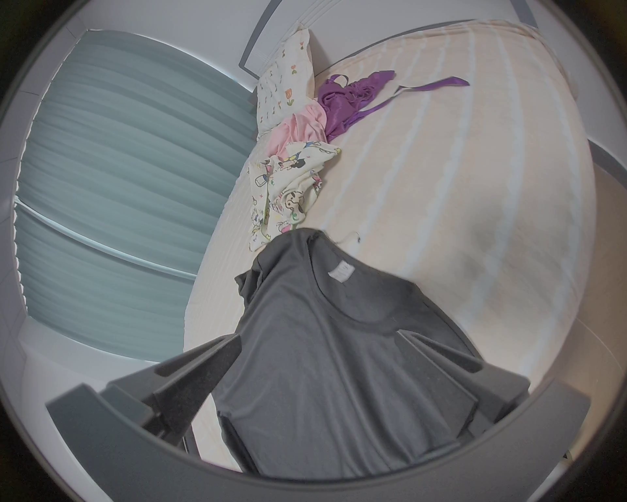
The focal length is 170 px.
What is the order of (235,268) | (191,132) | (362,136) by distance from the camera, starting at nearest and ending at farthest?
1. (362,136)
2. (235,268)
3. (191,132)

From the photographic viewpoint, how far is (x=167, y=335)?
4.938 ft

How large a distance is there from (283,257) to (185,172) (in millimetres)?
1451

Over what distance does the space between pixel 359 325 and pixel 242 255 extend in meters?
0.450

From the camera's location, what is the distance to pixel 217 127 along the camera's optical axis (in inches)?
43.86

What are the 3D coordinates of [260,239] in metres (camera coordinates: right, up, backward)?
(-0.130, 0.031, -0.409)

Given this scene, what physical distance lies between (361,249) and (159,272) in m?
1.875

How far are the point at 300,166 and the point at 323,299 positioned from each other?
0.777 ft

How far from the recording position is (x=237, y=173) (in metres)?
1.375

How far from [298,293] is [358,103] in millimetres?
435

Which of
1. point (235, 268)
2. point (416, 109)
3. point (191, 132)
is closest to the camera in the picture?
point (416, 109)

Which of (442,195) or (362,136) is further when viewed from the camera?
(362,136)

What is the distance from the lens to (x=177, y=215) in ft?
3.986

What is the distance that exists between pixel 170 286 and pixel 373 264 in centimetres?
194.1

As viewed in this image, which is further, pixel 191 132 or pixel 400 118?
pixel 191 132

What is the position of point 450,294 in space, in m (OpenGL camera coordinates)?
(0.128, -0.040, -0.129)

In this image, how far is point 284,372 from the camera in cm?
23.7

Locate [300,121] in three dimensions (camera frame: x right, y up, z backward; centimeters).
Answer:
(-3.0, 30.0, -33.3)

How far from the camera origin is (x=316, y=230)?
0.283 metres

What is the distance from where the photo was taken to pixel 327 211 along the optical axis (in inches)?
11.45

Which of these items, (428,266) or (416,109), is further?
(416,109)

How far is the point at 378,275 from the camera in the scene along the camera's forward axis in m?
0.188

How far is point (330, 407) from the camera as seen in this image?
6.52 inches
